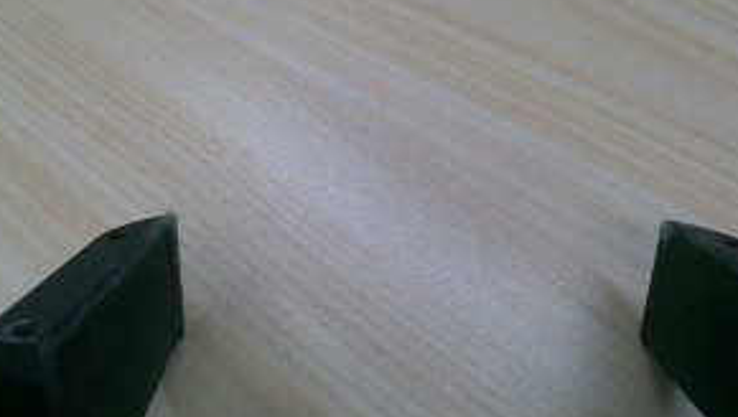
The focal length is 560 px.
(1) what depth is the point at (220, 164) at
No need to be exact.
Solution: 5 in
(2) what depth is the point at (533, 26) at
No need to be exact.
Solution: 5 in
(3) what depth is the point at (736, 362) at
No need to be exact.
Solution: 3 in
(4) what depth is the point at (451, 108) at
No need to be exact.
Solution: 5 in
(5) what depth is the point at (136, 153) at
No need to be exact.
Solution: 5 in
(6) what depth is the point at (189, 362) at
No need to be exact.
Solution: 4 in
